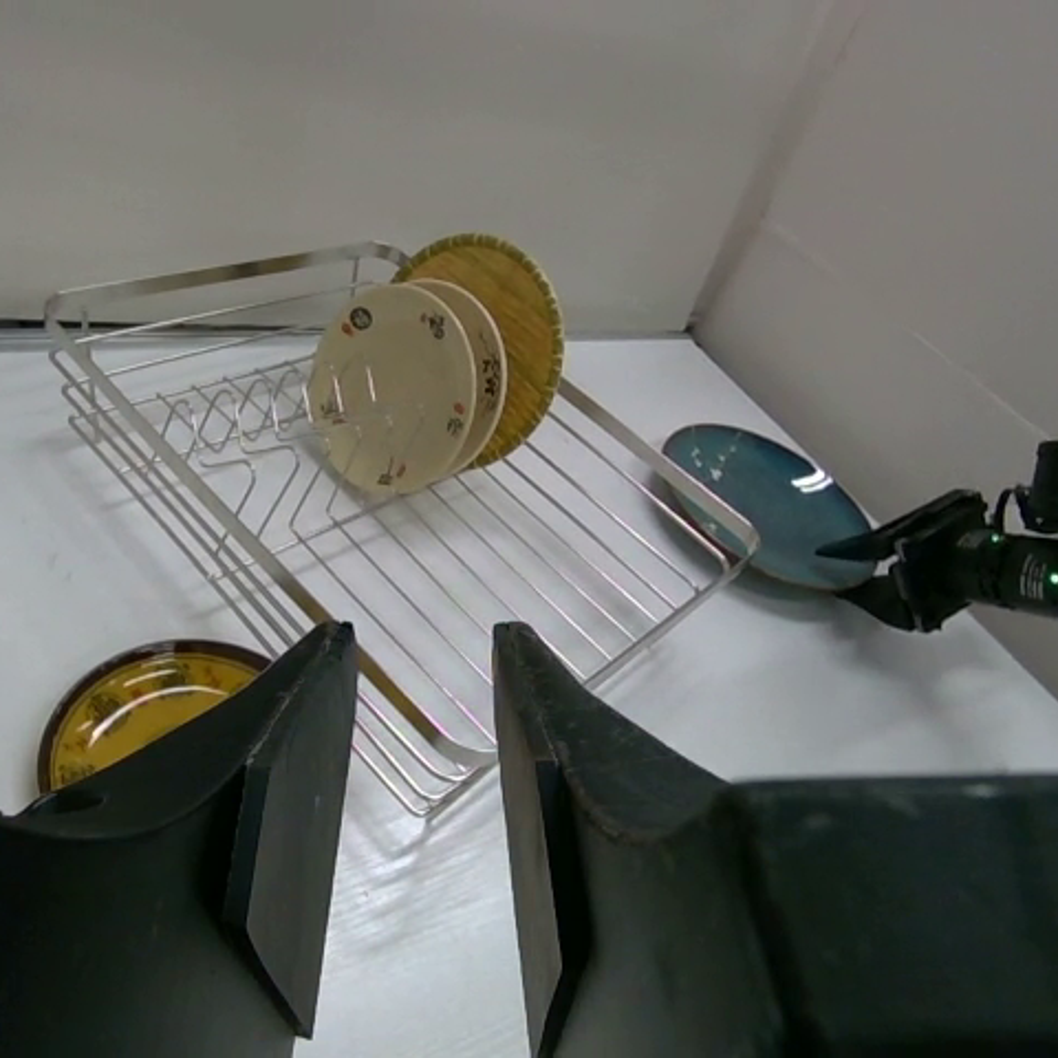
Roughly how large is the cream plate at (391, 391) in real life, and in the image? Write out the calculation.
True size: about 14.7 cm
Edge pixels: (391, 287), (391, 492)
Apparent size = 492 - 287 = 205 px
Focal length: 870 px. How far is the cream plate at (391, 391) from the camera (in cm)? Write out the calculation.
Depth = focal length * true size / apparent size = 870 * 14.7 / 205 = 62.4 cm
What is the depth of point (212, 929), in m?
0.069
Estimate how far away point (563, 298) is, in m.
0.954
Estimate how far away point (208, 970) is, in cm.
6.8
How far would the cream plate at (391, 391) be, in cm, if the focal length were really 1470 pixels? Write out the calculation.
Depth = focal length * true size / apparent size = 1470 * 14.7 / 205 = 105.4 cm
